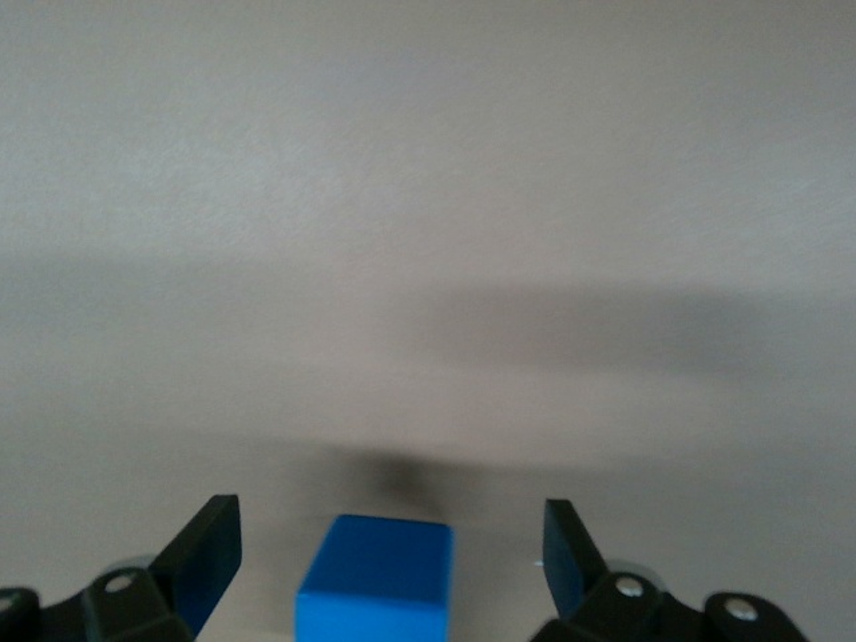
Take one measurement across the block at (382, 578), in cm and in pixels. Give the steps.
Physical size ≈ 4.9 cm
Endpoints: (304, 578), (451, 578)
Apparent size = 451 - 304 = 147 px
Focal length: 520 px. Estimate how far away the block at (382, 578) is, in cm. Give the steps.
Depth = focal length * physical size / apparent size = 520 * 4.9 / 147 = 17.3 cm
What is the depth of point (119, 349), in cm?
20.5
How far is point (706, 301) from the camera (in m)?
0.19
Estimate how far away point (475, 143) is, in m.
0.18
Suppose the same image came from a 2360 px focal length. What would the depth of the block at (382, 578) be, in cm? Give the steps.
Depth = focal length * physical size / apparent size = 2360 * 4.9 / 147 = 78.7 cm
